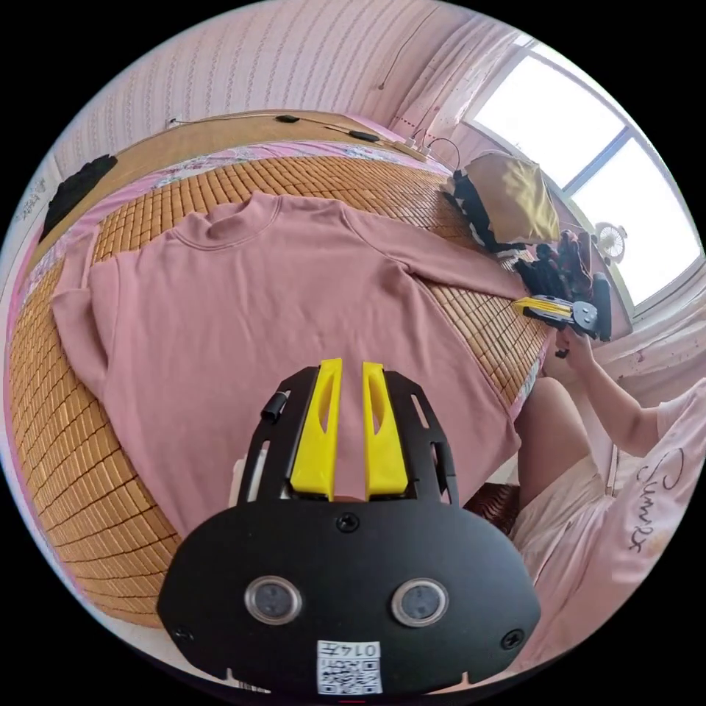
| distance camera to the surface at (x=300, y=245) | 0.323 metres |
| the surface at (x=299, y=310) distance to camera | 0.281 metres |
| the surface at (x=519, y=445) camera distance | 0.354 metres |
